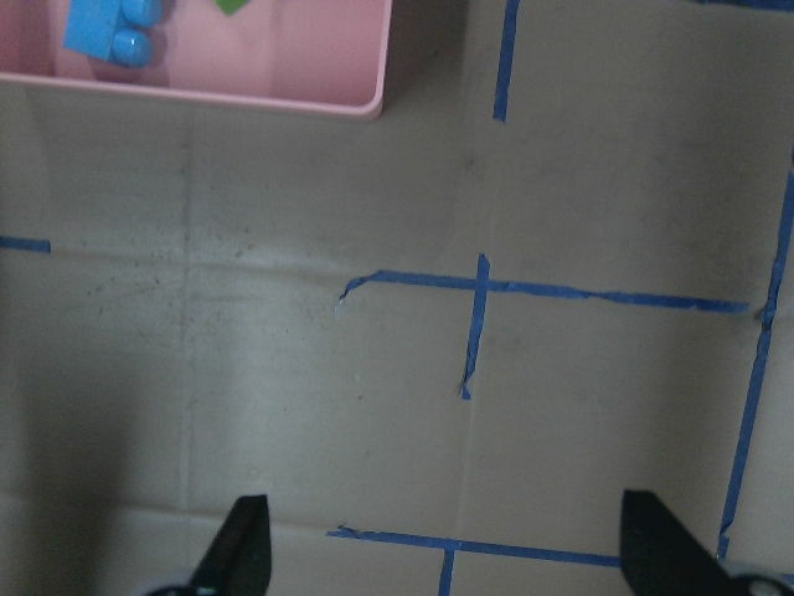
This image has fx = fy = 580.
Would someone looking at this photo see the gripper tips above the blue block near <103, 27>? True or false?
false
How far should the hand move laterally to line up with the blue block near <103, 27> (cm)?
left by 23.6 cm
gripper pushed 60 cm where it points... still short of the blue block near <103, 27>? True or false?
false
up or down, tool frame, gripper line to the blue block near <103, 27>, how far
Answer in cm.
up by 22.9 cm
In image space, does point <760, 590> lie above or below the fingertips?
below
